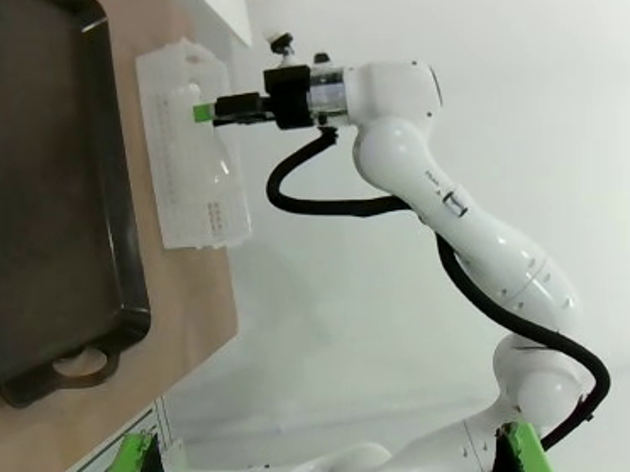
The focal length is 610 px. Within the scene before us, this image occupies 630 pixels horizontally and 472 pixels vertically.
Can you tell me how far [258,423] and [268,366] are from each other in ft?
0.745

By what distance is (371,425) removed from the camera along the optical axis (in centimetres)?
188.1

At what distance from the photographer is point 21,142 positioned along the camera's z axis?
1.644 ft

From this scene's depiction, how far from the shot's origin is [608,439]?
1.725m

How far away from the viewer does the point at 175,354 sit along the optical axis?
777mm

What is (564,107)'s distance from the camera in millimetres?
1610

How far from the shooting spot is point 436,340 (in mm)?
1826

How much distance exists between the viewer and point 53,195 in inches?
21.42

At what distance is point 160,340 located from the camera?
2.426 feet

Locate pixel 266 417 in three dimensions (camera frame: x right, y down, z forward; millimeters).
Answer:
(-155, 582, 1917)

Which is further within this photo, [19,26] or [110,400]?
[110,400]

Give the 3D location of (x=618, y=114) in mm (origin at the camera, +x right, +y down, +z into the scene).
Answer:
(866, -352, 1589)

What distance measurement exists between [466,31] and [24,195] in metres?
1.407

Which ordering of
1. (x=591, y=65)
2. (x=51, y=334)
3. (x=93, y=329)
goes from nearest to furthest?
(x=51, y=334) < (x=93, y=329) < (x=591, y=65)

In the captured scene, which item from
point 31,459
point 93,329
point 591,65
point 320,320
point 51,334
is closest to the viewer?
point 31,459

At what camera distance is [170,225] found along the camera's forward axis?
80.3 centimetres

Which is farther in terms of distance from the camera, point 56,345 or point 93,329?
point 93,329

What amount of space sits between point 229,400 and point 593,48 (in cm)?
153.5

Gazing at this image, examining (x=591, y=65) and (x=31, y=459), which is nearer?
(x=31, y=459)

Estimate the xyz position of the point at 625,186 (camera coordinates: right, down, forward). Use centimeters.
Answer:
(89.5, -14.7, 161.8)

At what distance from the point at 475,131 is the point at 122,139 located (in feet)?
3.959

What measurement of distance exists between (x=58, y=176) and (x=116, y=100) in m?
0.144

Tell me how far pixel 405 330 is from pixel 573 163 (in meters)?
0.702
